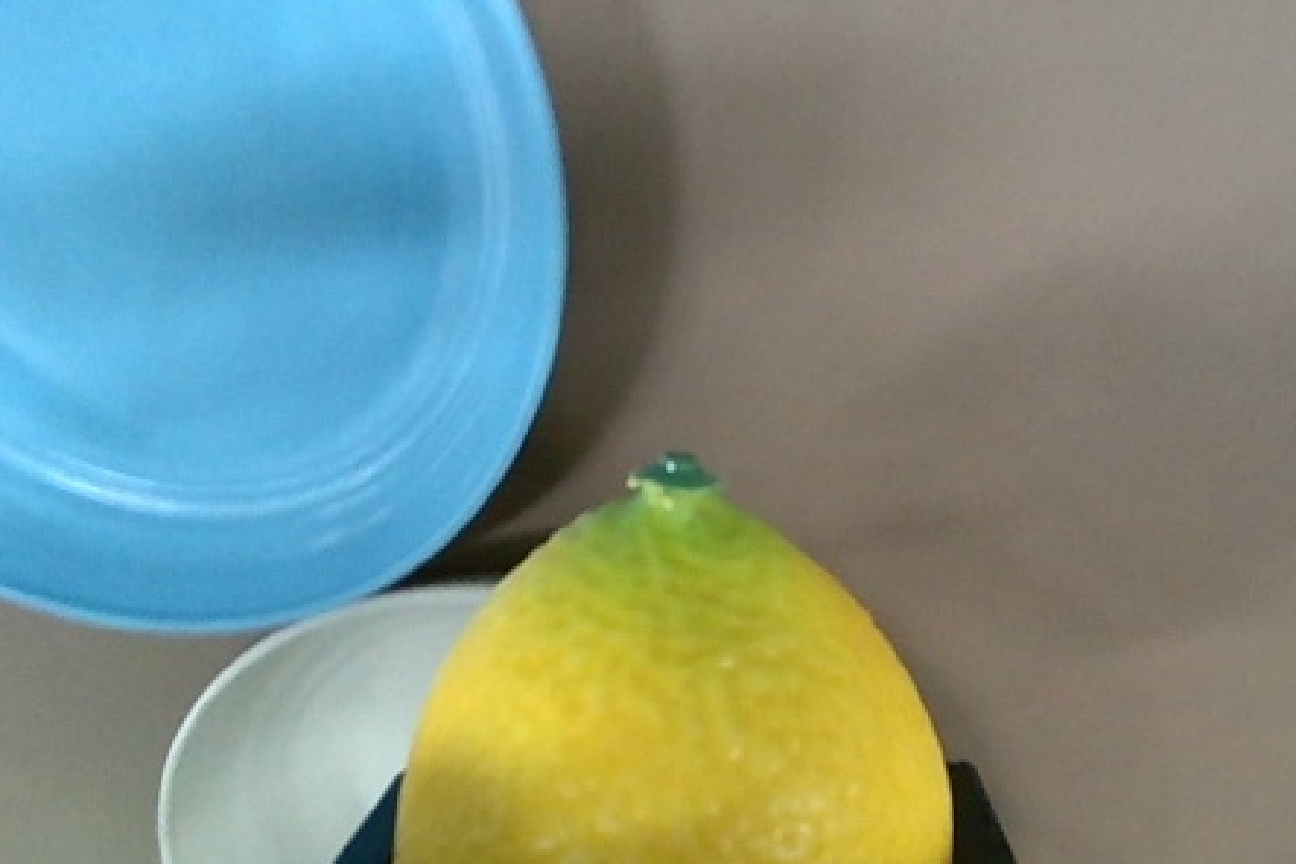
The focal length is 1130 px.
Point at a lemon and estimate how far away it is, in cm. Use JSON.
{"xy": [675, 839], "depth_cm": 10.8}
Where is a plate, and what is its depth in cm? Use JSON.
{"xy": [194, 214], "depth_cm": 23.7}
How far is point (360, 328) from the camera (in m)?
0.242
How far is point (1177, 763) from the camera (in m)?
0.276
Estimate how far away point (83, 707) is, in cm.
31.5
